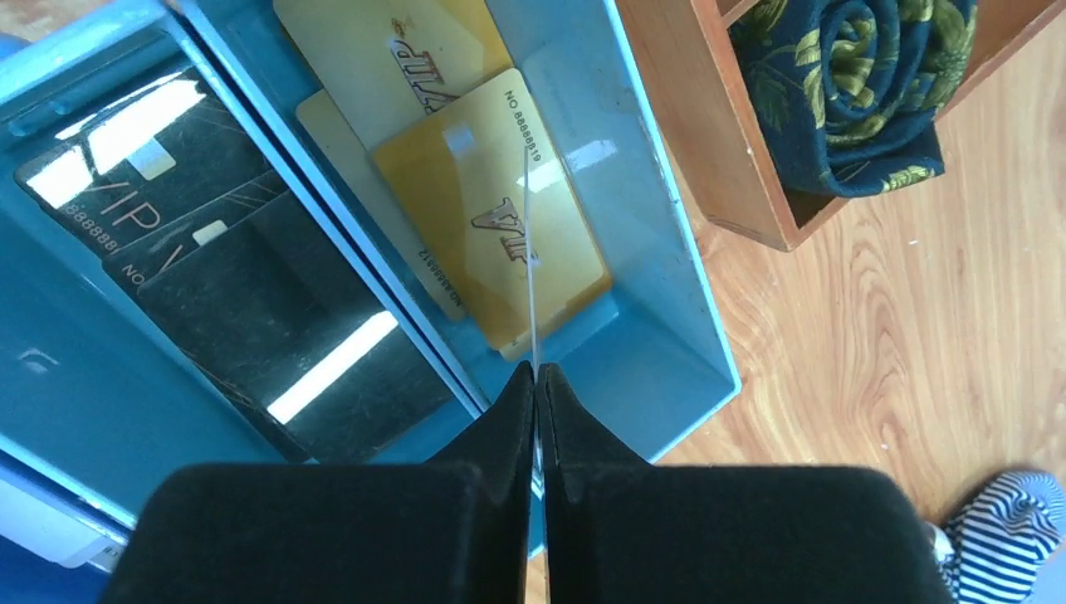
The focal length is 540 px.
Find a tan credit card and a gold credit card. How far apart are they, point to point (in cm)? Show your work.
Tan credit card: pixel (453, 162), depth: about 17.0 cm
Gold credit card: pixel (319, 116), depth: about 15.2 cm
Offset in the image plane: about 3.6 cm
Depth offset = 17.0 - 15.2 = 1.8 cm
Straight-line distance = sqrt(offset in the image plane^2 + depth offset^2) = sqrt(3.6^2 + 1.8^2) = 4.0 cm
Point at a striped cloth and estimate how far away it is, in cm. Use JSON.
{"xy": [1005, 531], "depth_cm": 45.5}
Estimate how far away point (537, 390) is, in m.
0.120
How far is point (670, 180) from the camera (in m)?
0.137
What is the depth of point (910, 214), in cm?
29.7
